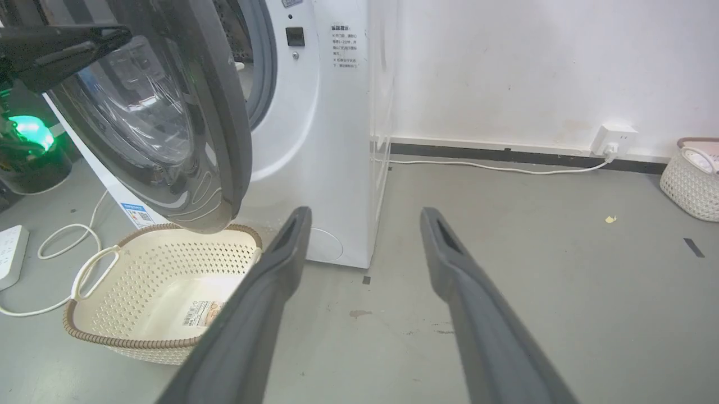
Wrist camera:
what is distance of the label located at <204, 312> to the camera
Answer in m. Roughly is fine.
It's roughly 0.57 metres from the lens.
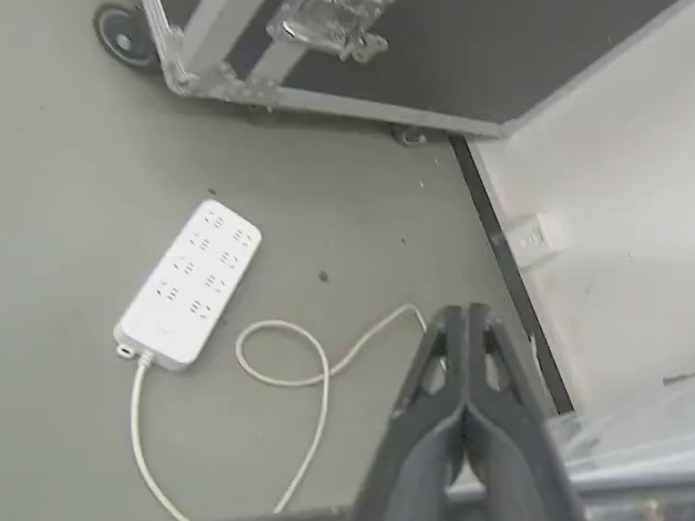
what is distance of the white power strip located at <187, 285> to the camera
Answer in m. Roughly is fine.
It's roughly 0.79 metres from the lens.
